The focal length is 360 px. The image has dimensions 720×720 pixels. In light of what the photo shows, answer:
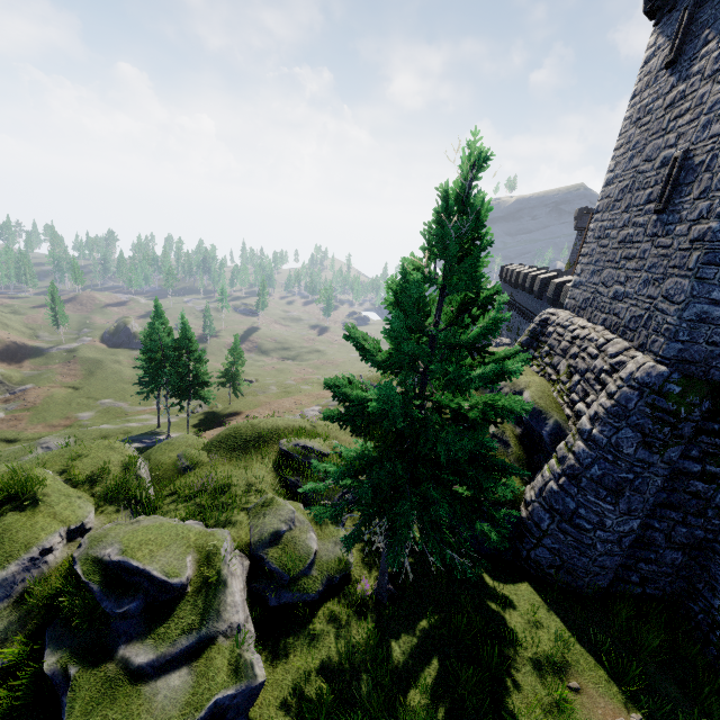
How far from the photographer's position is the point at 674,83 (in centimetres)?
1365

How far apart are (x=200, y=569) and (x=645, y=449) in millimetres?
13442

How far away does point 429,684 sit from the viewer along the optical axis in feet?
29.4

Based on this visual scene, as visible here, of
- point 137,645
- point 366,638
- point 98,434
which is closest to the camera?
point 137,645

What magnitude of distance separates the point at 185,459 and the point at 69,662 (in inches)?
407

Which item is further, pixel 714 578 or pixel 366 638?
pixel 714 578

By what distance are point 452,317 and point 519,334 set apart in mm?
31312

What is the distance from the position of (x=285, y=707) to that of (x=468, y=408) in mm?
8336

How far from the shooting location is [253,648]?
9078 millimetres

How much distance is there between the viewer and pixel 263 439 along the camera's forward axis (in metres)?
18.5

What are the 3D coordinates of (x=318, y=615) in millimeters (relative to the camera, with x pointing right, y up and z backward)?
(-1237, -7709, -10844)

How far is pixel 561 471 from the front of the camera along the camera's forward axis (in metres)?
12.6

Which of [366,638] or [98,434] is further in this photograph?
[98,434]

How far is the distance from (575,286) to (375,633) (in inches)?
725

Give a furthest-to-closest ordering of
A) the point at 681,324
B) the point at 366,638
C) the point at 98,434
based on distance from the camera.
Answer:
the point at 98,434, the point at 681,324, the point at 366,638

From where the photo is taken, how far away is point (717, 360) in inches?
435

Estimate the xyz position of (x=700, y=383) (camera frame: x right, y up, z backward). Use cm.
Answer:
(1038, -70, -1098)

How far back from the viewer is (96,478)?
13.7m

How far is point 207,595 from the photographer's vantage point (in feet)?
29.7

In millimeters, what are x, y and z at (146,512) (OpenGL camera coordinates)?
(-7916, -5660, -13367)

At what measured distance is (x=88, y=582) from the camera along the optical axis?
352 inches

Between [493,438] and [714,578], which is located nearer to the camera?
[714,578]

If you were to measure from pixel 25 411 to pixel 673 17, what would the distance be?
245 ft
